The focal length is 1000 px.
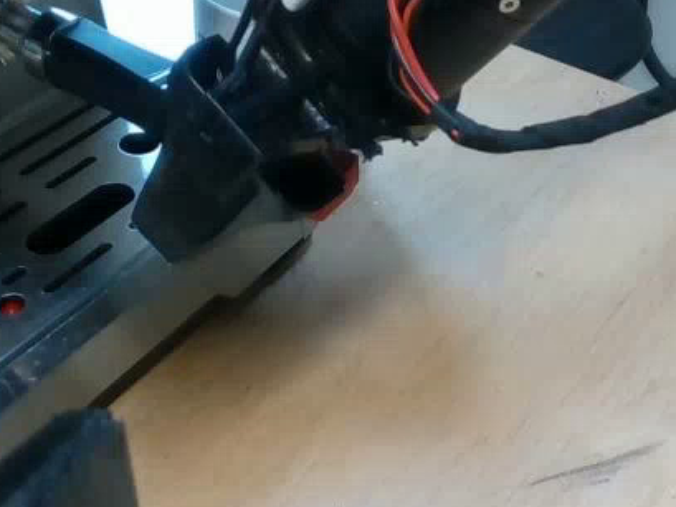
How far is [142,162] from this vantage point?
18.80 inches

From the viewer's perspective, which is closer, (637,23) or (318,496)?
(318,496)

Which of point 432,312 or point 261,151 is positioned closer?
point 261,151

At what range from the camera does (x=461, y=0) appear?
0.880 ft

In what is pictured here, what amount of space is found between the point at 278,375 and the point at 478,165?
204 millimetres

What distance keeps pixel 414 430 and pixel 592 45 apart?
0.773 m

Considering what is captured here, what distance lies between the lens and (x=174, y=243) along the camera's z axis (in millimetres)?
362

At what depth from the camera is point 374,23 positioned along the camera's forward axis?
28.4cm

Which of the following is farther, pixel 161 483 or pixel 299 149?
pixel 161 483

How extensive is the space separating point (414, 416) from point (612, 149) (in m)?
0.257

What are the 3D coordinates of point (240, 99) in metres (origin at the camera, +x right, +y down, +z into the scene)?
(-0.029, -0.047, 0.307)

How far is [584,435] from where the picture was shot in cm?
44.2

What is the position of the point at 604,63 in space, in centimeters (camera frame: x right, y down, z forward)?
(29.0, -20.8, 107.6)

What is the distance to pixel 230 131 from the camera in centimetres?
30.1

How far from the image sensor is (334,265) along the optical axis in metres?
0.518

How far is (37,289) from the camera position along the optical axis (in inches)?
16.17

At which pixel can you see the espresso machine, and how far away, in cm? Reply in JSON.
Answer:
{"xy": [35, 321], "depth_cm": 39.9}

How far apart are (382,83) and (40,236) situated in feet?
0.672
